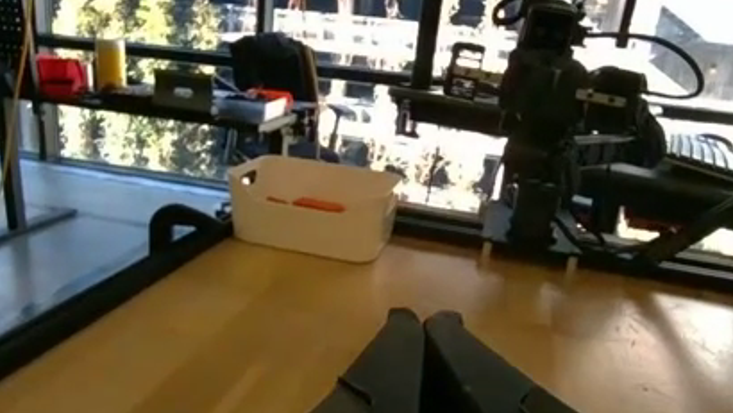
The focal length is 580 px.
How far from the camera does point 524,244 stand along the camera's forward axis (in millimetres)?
748

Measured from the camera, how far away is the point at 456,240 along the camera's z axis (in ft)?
2.565

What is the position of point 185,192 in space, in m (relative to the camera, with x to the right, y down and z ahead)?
(-1.132, -0.086, 3.618)

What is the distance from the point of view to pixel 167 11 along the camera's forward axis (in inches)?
137.04

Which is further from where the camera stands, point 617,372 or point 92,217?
point 92,217

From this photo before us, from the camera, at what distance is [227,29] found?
11.345 feet

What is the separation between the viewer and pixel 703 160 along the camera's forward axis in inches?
40.28

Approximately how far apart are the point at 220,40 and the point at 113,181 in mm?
1223

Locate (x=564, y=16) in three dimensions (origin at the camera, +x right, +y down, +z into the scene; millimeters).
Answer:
(201, -192, 599)

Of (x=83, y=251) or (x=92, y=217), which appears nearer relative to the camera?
(x=83, y=251)

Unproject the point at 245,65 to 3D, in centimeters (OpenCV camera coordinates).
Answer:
(-59.1, -68.9, 287.5)

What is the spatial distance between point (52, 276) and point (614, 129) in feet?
8.193

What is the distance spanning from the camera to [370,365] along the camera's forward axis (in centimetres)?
7.9

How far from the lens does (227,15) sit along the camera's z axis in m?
3.440

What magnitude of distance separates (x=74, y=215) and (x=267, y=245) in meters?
2.941

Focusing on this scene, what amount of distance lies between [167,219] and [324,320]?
0.265 meters

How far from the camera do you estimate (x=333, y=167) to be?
787mm

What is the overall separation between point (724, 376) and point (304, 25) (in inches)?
128.40

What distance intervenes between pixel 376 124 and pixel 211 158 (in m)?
1.061

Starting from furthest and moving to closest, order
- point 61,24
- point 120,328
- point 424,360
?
point 61,24, point 120,328, point 424,360

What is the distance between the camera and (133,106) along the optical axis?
87.14 inches

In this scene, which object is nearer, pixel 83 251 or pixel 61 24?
pixel 83 251

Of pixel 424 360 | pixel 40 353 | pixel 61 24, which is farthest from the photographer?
pixel 61 24
